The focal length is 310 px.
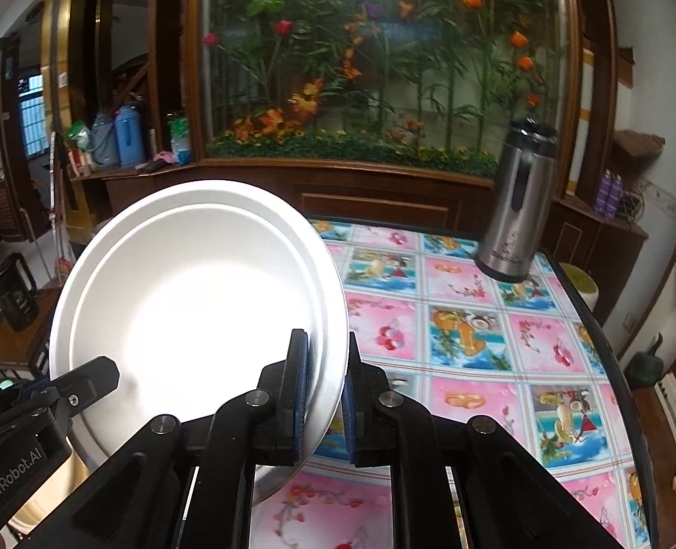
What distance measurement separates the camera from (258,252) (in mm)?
140

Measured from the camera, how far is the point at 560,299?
1.617ft

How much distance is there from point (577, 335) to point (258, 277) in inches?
21.23

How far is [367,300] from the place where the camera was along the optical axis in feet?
1.573

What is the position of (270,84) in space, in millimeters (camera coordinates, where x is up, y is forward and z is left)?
(857, 1167, 292)

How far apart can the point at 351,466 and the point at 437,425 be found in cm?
24.3

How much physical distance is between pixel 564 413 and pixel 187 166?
162.2 centimetres

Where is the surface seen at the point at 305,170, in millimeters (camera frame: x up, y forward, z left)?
(461, 1300, 140)

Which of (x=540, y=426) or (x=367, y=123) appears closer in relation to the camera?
(x=540, y=426)

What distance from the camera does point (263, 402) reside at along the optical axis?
73 millimetres

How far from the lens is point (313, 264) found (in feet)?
0.365

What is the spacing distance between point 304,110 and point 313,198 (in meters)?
0.407

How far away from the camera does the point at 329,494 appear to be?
234mm

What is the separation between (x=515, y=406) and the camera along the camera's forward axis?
31.1 centimetres

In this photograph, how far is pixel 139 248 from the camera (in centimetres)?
14.2

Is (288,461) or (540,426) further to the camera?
(540,426)

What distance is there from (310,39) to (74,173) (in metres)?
1.618

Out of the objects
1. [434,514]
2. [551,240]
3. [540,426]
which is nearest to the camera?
[434,514]

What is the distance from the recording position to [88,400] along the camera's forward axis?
0.094 metres

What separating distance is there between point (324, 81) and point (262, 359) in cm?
131.0

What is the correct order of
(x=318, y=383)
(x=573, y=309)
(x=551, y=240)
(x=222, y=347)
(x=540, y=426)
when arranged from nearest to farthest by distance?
(x=318, y=383)
(x=222, y=347)
(x=540, y=426)
(x=573, y=309)
(x=551, y=240)

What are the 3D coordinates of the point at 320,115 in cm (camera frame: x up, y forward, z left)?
(70.1, 122.5, 7.0)

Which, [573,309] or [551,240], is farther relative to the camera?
[551,240]
